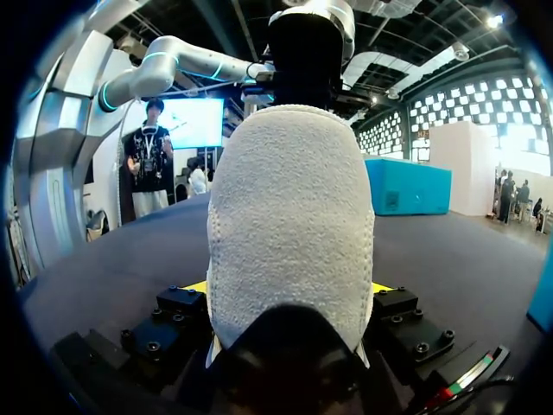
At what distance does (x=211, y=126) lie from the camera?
1863 mm

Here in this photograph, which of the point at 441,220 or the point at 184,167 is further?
the point at 184,167

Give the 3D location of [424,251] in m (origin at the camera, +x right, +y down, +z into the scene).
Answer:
(0.205, 0.058, 0.213)

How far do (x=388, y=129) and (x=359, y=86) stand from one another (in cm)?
197.9

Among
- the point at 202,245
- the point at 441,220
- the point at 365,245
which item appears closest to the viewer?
the point at 365,245

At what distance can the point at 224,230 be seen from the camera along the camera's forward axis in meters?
0.061

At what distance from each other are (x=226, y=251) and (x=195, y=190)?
13.069 ft

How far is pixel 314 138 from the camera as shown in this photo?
64mm

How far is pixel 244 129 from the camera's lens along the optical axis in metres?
0.066

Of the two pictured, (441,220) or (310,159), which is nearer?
(310,159)

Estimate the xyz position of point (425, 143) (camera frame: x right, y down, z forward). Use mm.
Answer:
(4284, -2140, 4185)

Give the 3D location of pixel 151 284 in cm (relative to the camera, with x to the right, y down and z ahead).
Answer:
(-14.2, 7.5, 14.0)

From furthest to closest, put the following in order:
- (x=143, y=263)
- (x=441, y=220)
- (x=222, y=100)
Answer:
(x=222, y=100)
(x=441, y=220)
(x=143, y=263)

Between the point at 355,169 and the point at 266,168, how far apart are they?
0.034m

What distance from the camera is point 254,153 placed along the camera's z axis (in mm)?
63

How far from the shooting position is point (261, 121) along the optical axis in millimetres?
66

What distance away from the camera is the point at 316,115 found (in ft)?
0.218

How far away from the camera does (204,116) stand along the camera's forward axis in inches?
70.38

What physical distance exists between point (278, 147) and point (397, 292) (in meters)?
0.089

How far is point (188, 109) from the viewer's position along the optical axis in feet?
5.513

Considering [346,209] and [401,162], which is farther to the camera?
[401,162]

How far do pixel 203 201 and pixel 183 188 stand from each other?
3128mm

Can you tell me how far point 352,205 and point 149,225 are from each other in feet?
1.412
